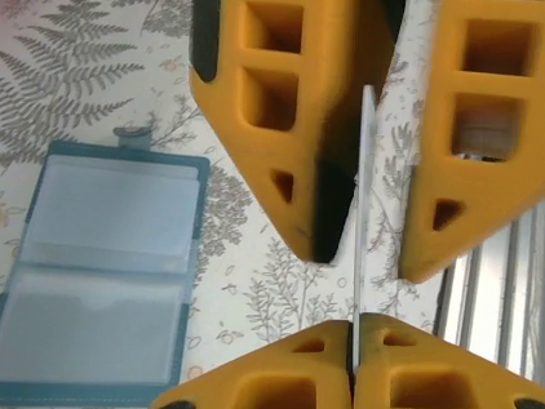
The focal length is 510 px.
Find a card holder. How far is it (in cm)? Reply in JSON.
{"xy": [88, 323], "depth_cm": 28.9}
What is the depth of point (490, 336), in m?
0.351
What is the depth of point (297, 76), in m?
0.083
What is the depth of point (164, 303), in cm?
30.4
